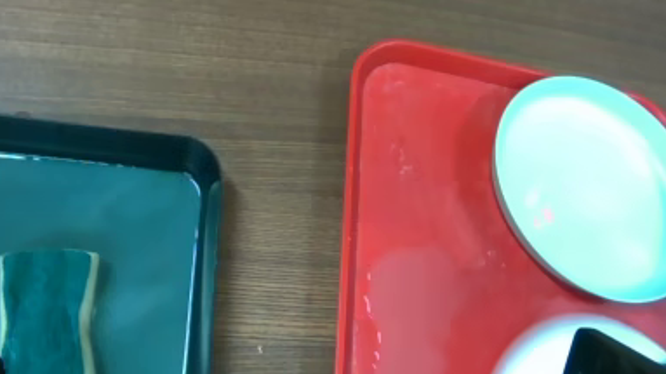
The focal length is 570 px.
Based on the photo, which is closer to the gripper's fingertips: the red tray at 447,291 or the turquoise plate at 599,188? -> The red tray
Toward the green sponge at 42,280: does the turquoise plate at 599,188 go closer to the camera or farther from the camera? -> Closer
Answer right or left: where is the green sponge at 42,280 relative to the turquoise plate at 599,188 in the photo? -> Left
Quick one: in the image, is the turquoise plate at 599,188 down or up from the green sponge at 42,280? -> Up
